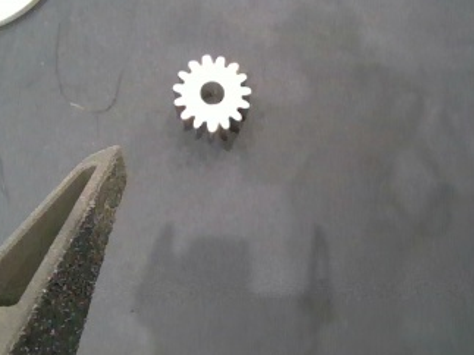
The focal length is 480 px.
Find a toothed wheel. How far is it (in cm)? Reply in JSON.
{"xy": [210, 91], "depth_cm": 32.0}
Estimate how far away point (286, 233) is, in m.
0.330
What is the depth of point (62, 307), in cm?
8.7
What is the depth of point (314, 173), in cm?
33.6
